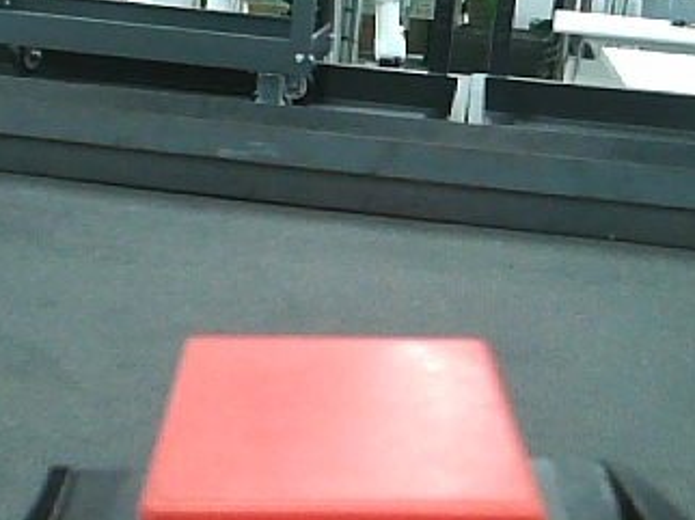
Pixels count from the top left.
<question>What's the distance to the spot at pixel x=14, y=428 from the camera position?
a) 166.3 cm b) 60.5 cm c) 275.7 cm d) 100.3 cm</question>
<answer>b) 60.5 cm</answer>
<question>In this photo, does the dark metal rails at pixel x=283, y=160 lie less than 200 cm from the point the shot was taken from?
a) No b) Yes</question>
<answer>b) Yes</answer>
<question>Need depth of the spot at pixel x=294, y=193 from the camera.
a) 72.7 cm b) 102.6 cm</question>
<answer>b) 102.6 cm</answer>
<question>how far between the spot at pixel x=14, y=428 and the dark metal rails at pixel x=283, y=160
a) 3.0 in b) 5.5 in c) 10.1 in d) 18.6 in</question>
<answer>d) 18.6 in</answer>
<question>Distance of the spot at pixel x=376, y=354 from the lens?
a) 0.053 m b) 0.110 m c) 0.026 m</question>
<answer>b) 0.110 m</answer>
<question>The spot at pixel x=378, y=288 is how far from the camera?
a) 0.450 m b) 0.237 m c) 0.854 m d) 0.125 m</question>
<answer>c) 0.854 m</answer>
